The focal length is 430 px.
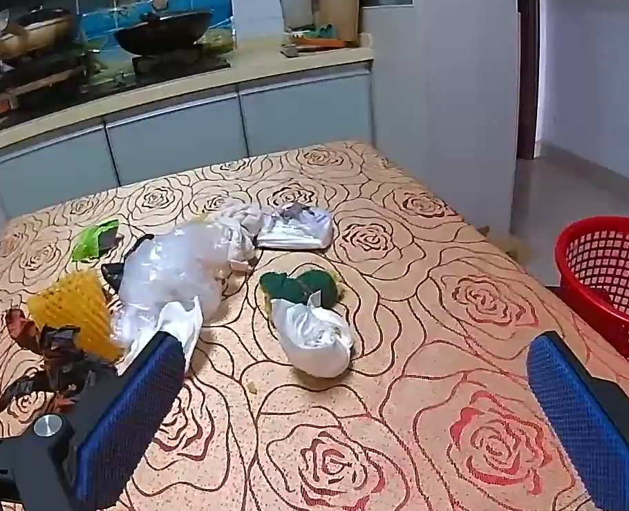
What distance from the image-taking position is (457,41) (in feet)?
2.87

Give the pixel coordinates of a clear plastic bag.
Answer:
(177, 276)

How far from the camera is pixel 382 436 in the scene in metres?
0.24

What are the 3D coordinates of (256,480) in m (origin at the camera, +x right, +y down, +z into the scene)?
(-0.037, 0.134, 0.227)

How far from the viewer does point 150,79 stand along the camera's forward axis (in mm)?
1047

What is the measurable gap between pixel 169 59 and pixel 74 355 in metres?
1.19

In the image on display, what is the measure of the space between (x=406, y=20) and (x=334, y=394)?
907 millimetres

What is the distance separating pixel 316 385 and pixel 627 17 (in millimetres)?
2163

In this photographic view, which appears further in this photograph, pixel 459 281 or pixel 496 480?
pixel 459 281

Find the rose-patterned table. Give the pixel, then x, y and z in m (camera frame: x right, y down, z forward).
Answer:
(354,487), at (0.020, 0.133, 0.217)

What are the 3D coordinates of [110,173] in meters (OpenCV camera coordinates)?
(-0.542, -0.204, 1.018)

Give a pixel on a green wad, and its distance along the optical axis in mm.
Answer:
(298, 288), 333 mm

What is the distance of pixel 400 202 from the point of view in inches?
19.66

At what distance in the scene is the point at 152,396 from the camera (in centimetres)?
9.2

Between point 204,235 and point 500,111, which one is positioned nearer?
point 204,235

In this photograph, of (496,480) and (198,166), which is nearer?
(496,480)

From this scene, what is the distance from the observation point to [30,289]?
426 millimetres

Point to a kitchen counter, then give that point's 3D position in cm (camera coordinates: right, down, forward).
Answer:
(112,107), at (-52.0, -36.0, 94.5)

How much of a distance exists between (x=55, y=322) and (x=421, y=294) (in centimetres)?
29.6

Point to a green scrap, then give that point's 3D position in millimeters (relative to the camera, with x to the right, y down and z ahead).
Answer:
(95, 239), at (-264, -14, 464)

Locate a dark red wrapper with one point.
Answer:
[43,355]

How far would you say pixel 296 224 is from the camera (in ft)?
1.43

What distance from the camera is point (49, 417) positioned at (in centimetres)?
7.0
